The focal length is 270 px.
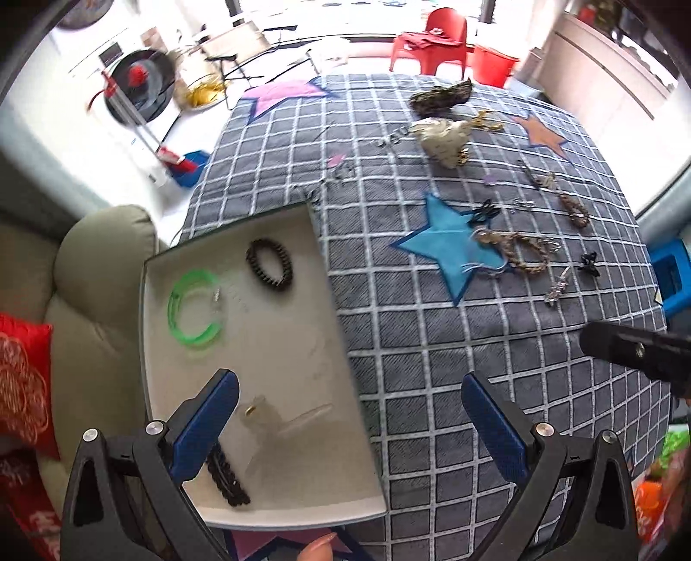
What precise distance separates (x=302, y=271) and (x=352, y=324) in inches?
2.78

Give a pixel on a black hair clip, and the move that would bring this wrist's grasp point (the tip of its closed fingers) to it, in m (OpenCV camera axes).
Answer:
(227,475), offset (-0.116, 0.138, 0.062)

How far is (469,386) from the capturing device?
10.2cm

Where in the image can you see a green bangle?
(194, 309)

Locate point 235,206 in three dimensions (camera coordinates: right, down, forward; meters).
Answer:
(-0.138, -0.108, 0.293)

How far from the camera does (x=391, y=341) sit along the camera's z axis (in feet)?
0.77

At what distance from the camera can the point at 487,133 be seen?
1.043ft

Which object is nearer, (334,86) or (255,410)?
(255,410)

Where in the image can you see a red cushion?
(22, 380)

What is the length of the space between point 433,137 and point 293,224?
0.19 metres

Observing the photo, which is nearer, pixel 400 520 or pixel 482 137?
pixel 400 520

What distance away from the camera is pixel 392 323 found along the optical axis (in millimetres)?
239

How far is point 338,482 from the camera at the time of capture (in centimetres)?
19.5

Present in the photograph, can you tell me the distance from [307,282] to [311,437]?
143mm

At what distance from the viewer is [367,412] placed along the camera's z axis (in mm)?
216

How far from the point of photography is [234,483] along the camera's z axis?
0.19 m

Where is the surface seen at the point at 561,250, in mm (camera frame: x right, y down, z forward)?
(267, -55, 253)

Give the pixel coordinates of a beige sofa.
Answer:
(95, 276)

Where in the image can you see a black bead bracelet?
(270, 263)

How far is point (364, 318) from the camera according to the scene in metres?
0.24

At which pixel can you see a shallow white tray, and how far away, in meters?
[302,328], 0.239 meters

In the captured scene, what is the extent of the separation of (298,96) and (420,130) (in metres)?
0.25
